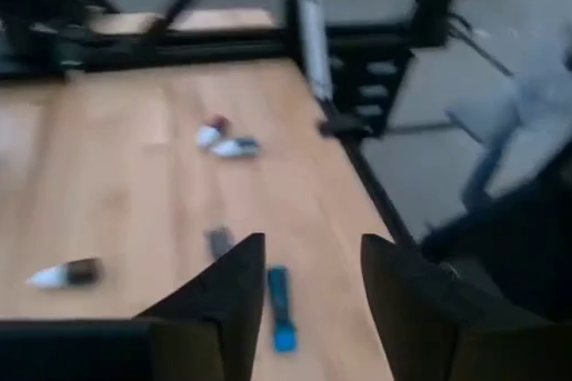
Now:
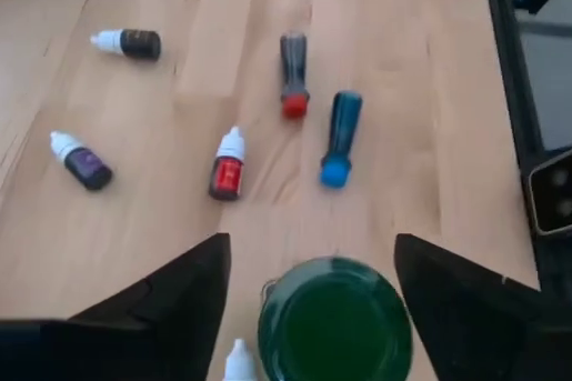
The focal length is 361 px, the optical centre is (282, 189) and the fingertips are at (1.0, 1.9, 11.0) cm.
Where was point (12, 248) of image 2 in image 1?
out of view
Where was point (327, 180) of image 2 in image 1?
[280, 347]
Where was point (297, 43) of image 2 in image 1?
[219, 235]
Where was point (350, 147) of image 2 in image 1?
[288, 312]
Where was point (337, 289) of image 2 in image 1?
out of view
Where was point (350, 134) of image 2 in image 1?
[285, 302]
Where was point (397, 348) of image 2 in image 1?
out of view
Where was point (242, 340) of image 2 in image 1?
out of view
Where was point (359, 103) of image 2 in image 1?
[285, 274]
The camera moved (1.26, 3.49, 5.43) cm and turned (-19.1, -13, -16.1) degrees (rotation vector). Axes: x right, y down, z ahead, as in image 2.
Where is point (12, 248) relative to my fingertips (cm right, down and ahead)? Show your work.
Same point in image 1: out of view, so can't triangulate
Depth ≈ 21.3 cm
Right of the camera ≈ -16.2 cm
Down from the camera ≈ 3.5 cm
Offset = (right, down, depth) - fingertips = (-16.2, 3.5, 21.3) - (1.0, 1.9, 11.0) = (-17.2, 1.6, 10.3) cm
Between the fingers? no
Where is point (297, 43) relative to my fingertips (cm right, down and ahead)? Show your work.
Same point in image 1: (219, 235)
Lens distortion: small
Without the rotation = (219, 235) rotated by (19.1, 13, 16.1) degrees = (308, 107)
Disparity in y = 107 - 43 = 64 px
Pixels from centre = 107 - 189 = -82 px
Depth = (focal length × move down - pixels from centre × move ahead) / disparity = (361 × 3.49 - (-82) × 5.43) / 64 = (1259.89 - (-445.26)) / 64 = 1705.15 / 64 = 26.6 cm
Right of the camera = (x - centre x) × depth / focal length = (297 - 282) × 26.6 / 361 = 1.1 cm
Down from the camera = (y - centre y) × depth / focal length = (43 - 189) × 26.6 / 361 = -10.8 cm
Offset = (right, down, depth) - fingertips = (1.1, -10.8, 26.6) - (1.0, 1.9, 11.0) = (0.1, -12.7, 15.6) cm
Between the fingers? no
